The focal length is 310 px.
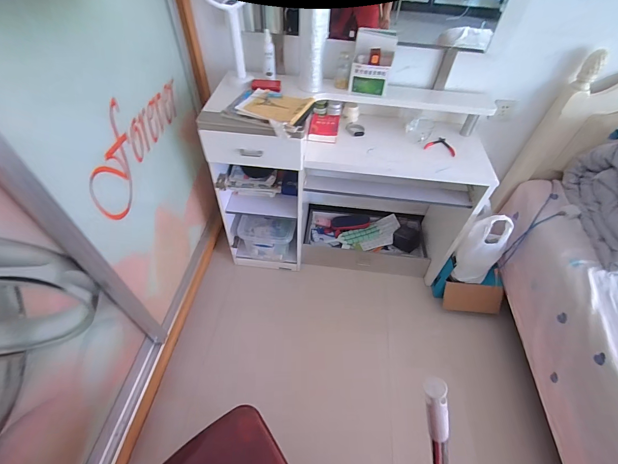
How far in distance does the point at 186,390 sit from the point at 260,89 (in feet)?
4.204

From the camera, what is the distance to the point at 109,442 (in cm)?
100.8

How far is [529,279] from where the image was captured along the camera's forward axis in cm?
127.9

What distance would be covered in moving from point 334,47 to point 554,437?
162.4 cm

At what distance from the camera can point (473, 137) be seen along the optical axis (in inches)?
49.17

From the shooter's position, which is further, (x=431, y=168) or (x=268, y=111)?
(x=431, y=168)

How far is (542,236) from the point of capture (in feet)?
4.082

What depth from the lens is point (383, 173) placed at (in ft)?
3.738

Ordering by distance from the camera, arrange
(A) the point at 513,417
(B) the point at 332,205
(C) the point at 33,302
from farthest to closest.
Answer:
(B) the point at 332,205
(A) the point at 513,417
(C) the point at 33,302

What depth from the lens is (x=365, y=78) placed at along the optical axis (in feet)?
3.755

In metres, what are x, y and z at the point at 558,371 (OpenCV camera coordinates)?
(0.909, 0.509, 1.094)

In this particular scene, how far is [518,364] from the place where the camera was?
1317mm

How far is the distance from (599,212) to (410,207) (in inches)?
31.47

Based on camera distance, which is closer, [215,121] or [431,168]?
[215,121]

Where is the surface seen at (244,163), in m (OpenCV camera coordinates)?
(-0.232, -0.247, 1.114)

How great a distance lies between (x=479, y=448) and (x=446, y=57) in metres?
1.701

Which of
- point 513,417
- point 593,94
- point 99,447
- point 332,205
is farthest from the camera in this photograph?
point 332,205

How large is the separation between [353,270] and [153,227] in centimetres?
98.2

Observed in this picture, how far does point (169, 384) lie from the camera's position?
132.8 cm

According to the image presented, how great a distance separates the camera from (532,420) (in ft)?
4.015

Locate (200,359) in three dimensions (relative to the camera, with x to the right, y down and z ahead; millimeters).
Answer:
(-503, 592, 1425)

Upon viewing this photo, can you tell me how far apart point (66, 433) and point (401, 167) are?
1.311 meters
